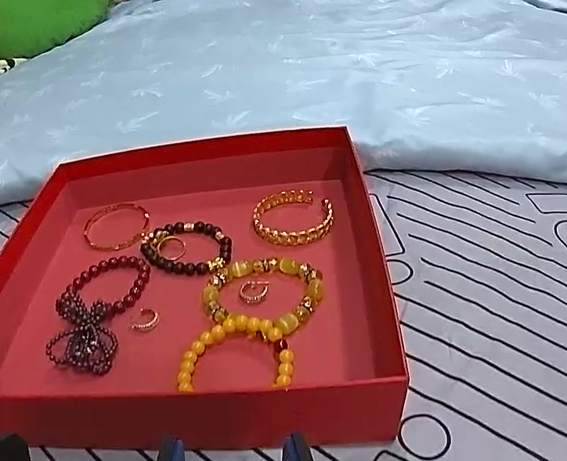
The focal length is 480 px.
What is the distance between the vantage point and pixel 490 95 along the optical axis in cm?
46.0

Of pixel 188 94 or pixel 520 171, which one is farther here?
pixel 188 94

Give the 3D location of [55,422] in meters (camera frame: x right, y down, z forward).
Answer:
(-0.107, 0.088, 0.197)

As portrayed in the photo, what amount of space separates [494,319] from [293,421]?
143 mm

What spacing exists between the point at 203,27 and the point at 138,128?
408mm

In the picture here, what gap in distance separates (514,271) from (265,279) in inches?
6.49

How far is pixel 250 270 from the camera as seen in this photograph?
0.312 m

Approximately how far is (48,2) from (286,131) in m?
0.794

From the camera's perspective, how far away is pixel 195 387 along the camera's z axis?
24.4cm

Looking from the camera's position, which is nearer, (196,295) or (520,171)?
(196,295)

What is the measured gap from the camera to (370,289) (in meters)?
0.272

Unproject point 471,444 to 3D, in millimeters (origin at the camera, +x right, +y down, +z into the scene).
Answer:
(92, 97, 202)

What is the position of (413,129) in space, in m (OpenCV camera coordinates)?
(0.108, -0.087, 0.392)

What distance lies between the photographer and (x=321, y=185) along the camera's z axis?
39.0 cm

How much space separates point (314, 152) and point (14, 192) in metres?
0.280

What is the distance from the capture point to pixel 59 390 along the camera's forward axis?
24.9cm

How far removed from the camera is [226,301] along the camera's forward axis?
294mm

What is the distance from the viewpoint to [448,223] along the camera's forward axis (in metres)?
0.340

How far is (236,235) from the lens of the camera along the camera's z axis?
35.0cm

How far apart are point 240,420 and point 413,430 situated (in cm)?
8.4

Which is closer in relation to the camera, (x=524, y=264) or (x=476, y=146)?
(x=524, y=264)

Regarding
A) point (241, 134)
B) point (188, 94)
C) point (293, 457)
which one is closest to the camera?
point (293, 457)

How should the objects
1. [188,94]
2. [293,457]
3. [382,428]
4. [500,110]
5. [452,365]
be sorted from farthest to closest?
[188,94], [500,110], [452,365], [382,428], [293,457]
